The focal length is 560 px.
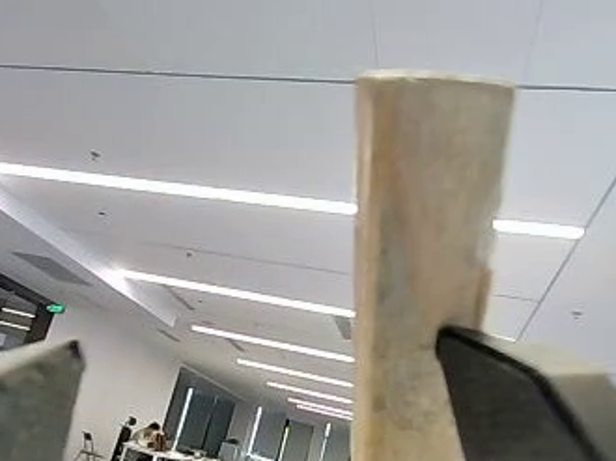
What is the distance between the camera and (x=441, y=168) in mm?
107

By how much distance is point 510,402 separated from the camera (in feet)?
0.253

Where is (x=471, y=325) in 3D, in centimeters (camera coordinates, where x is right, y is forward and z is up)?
(3.0, 10.9, -1.8)

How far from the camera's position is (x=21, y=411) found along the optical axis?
0.066 m

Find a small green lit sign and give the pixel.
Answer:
(53, 308)

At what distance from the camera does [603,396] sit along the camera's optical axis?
7.3cm

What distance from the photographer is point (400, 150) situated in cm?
10.8

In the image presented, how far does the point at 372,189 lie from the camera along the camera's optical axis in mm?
110

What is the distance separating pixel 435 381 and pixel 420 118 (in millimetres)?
49

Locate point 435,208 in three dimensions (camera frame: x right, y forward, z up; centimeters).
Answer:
(2.2, 10.8, 0.3)

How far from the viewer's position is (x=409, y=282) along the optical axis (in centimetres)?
11.0

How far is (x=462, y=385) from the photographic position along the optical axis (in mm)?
92
